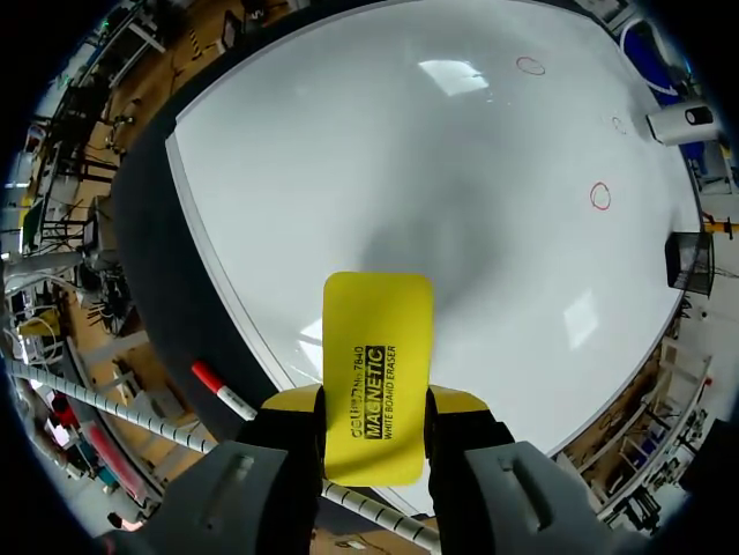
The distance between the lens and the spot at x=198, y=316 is 7.3 inches.
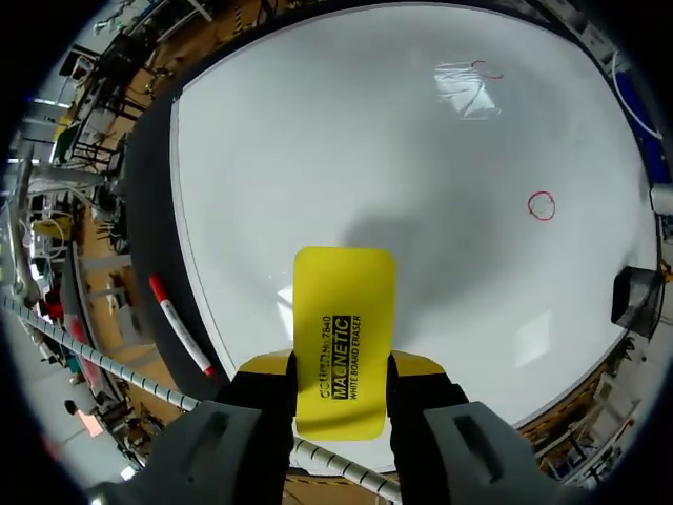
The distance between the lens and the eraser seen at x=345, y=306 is 3.6 inches.
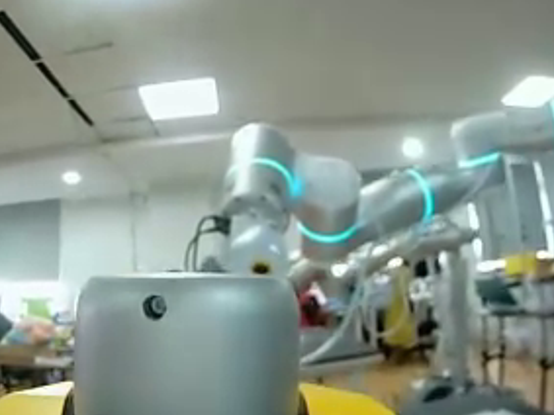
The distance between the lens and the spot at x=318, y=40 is 109.0 inches.
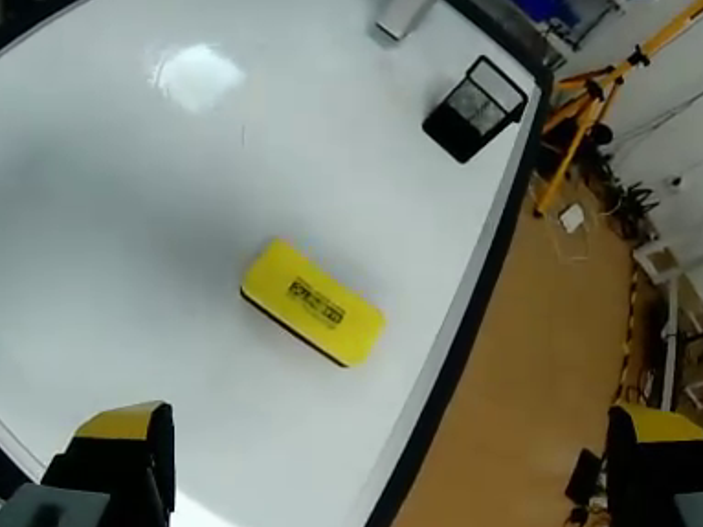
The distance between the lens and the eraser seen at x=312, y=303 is 11.3 inches.
